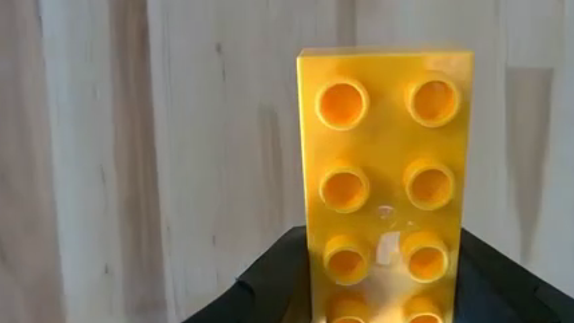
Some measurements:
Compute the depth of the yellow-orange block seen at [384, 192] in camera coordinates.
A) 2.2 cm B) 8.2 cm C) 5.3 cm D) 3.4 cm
B
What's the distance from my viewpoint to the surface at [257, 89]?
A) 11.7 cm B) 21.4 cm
B
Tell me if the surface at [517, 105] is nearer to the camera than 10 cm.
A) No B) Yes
A
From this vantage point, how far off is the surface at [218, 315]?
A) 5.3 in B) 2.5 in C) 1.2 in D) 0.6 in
B
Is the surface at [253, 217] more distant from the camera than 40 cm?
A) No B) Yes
A
